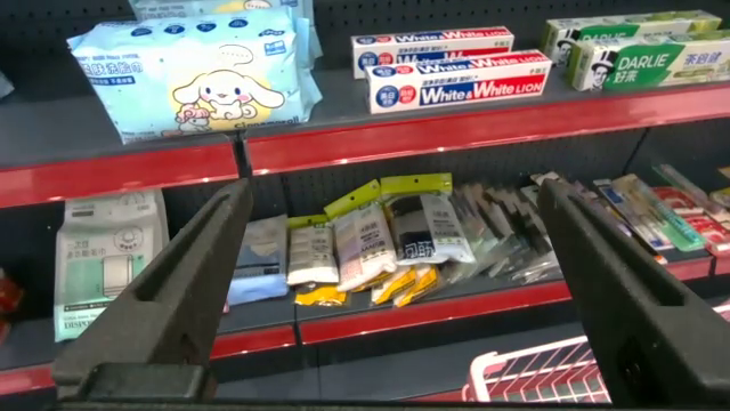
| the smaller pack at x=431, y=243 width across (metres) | 0.130 |
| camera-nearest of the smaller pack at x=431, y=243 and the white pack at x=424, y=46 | white pack |
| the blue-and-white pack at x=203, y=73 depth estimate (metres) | 0.353 |
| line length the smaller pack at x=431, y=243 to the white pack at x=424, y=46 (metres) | 0.337 |
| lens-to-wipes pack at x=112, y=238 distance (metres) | 0.698 |
